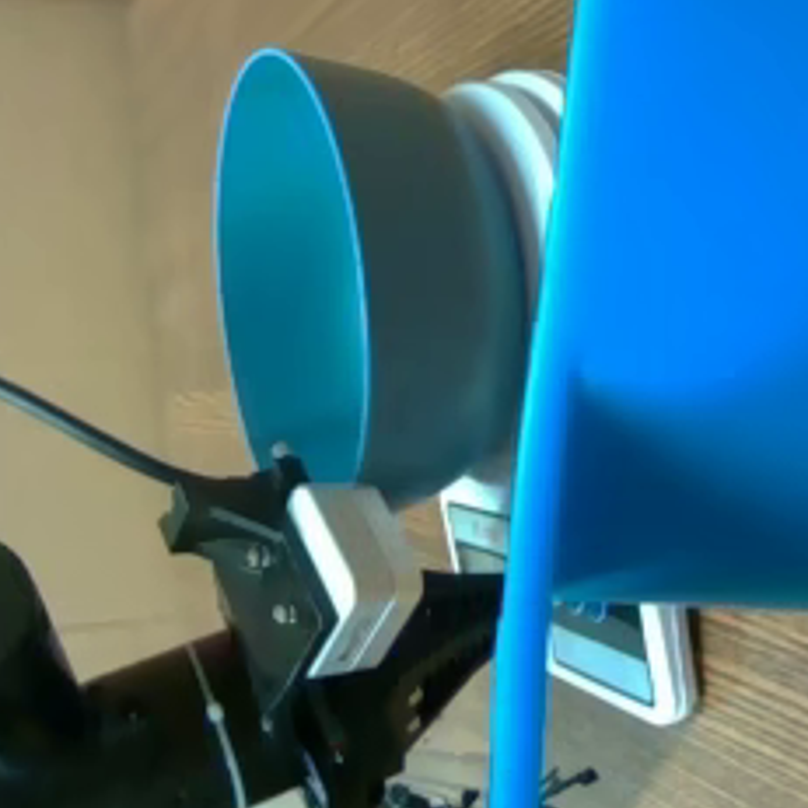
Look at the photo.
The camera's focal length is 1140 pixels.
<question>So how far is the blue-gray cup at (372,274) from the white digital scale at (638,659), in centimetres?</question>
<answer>It comes to 15.7 cm.</answer>
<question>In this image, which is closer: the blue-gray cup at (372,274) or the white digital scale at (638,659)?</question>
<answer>That's the blue-gray cup.</answer>
